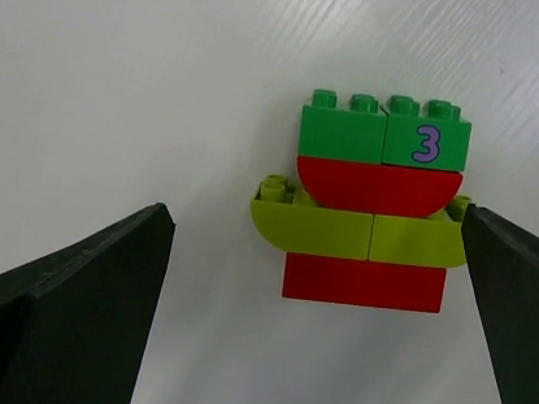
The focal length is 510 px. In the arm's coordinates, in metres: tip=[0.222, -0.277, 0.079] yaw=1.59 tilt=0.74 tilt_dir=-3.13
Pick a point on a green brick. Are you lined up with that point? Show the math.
Green brick: at (335, 133)
Going straight down, the gripper lands at: (319, 187)
Error right in the picture ≈ 0.006 m
Error up in the picture ≈ 0.021 m
Picture right, in the arm's axes = (cos(yaw), sin(yaw)) = (cos(1.59), sin(1.59)) = (-0.019, 1.000)
Picture up, in the arm's axes = (-sin(yaw), cos(yaw)) = (-1.000, -0.019)
Move = error right × picture right + error up × picture up = 0.006 × (-0.019, 1.000) + 0.021 × (-1.000, -0.019) = (-0.021, 0.006) m
Target = tip + move = (0.222, -0.277) + (-0.021, 0.006) = (0.201, -0.271) m
Distance to move = √((-0.021)² + 0.006²) = 0.022 m
Lined up (within 0.02 m)? 0.022 ≥ 0.02, so no
